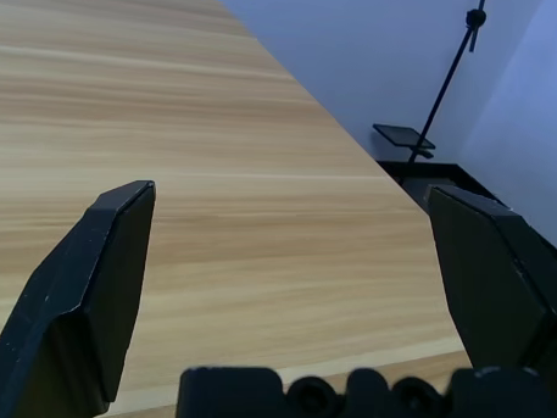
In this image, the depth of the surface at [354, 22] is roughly 1.446m.
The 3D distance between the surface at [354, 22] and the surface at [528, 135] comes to 0.893m.
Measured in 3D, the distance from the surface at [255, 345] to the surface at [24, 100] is 0.292m.
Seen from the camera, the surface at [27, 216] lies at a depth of 0.255m.
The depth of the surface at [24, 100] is 0.373m.
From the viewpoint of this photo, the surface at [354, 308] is 0.247m away.
